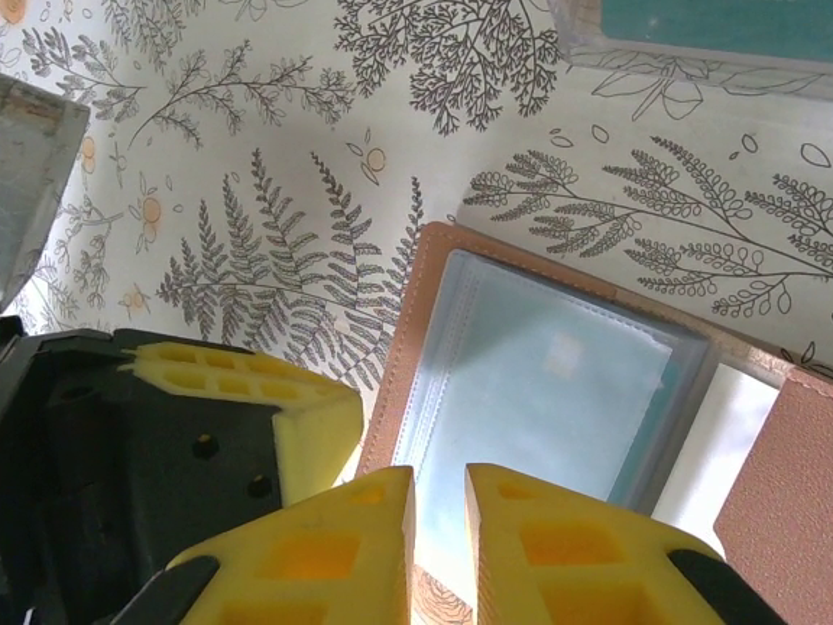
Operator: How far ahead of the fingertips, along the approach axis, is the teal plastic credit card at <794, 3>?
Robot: About 2.0 in.
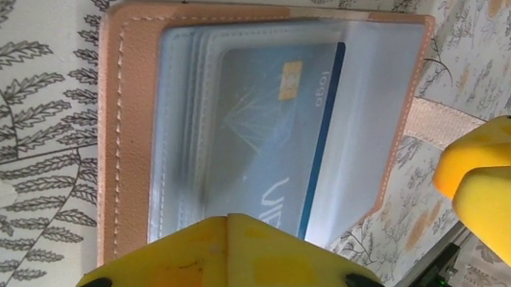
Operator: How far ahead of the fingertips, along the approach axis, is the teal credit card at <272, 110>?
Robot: About 1.0 in.
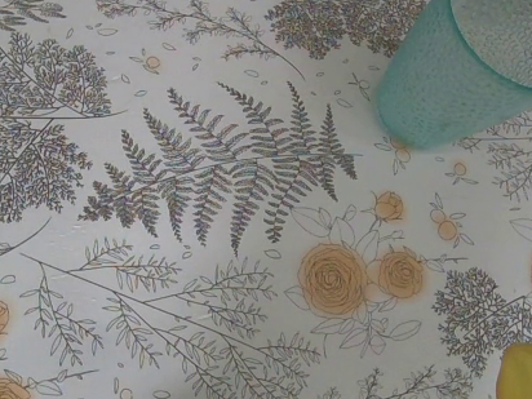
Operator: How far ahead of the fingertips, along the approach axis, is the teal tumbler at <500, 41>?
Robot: About 8.3 in.
